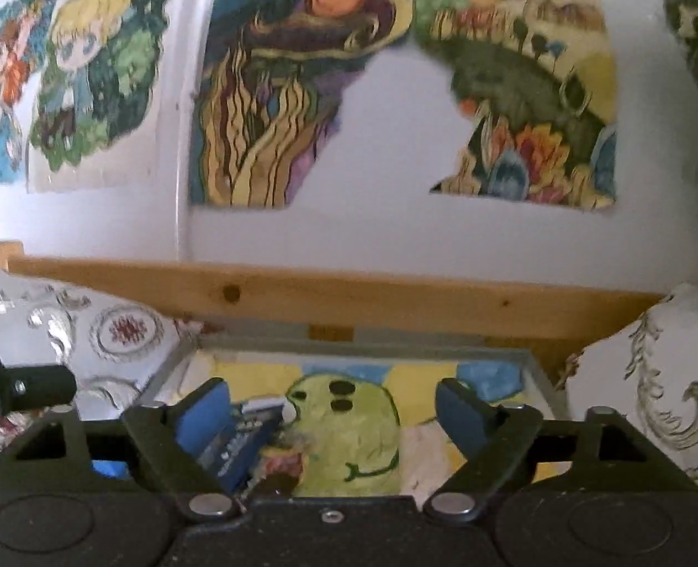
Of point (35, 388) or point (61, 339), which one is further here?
point (61, 339)

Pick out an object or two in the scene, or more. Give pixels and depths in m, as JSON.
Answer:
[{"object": "pale rice cracker bar", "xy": [419, 449], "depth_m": 0.278}]

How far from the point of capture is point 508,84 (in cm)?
41.9

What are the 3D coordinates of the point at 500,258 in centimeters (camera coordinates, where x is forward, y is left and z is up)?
(46.0, -17.6, 2.9)

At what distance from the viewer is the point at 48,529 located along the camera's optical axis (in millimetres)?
39

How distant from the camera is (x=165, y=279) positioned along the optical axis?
430 mm

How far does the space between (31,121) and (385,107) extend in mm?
553

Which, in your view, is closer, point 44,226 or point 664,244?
point 664,244

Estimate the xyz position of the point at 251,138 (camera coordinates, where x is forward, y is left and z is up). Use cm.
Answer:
(46.0, 11.5, 17.3)

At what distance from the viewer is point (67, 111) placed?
0.47 m

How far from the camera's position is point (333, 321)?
42.4cm

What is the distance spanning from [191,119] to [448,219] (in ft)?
1.10

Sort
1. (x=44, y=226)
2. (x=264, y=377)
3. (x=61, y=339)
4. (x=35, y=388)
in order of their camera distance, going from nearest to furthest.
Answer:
(x=35, y=388) → (x=61, y=339) → (x=264, y=377) → (x=44, y=226)

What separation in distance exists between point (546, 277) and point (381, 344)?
0.22 meters

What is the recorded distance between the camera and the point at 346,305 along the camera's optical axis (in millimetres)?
419

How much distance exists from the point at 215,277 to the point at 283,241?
3.79 inches

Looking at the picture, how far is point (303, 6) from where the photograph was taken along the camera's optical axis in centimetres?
42.3

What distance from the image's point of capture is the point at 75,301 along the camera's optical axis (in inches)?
13.54
